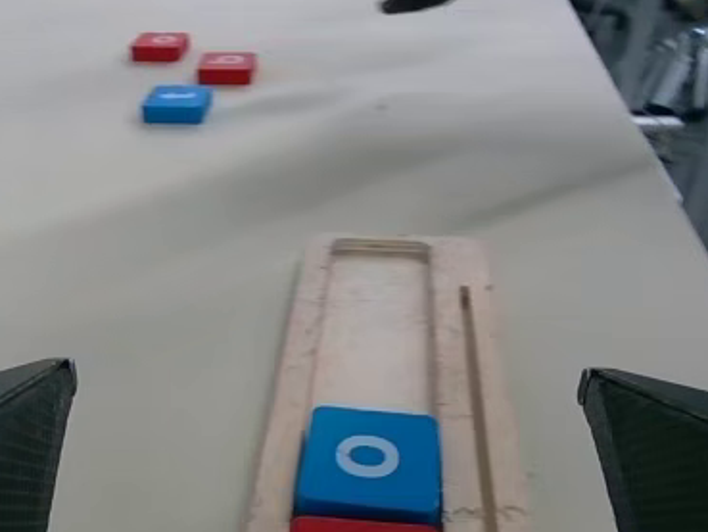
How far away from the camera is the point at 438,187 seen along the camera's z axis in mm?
331

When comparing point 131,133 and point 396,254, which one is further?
point 131,133

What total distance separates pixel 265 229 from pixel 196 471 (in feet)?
0.418

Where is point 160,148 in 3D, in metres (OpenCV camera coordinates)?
(-0.094, -0.056, 0.365)

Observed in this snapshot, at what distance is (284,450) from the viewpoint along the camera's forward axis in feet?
0.600

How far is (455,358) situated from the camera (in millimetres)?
218

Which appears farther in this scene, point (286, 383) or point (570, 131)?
point (570, 131)

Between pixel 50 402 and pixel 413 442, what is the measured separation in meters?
0.104

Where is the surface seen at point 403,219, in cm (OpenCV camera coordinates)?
(1.9, -1.8, 30.9)

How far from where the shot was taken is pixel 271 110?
40.2 centimetres

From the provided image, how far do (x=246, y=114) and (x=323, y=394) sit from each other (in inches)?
9.07

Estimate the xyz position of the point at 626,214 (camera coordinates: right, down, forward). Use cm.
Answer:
(10.7, -2.0, 31.4)

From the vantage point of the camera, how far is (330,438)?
0.176m

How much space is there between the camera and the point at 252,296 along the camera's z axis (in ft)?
0.869

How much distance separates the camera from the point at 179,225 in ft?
0.989

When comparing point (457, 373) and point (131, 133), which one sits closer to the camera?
point (457, 373)

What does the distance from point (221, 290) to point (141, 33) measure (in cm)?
30.5

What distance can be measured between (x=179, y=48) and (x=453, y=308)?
0.290m

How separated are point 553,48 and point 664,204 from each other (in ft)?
0.600

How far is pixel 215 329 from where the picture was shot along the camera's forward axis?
24.9cm

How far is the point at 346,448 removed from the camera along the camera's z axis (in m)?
0.174
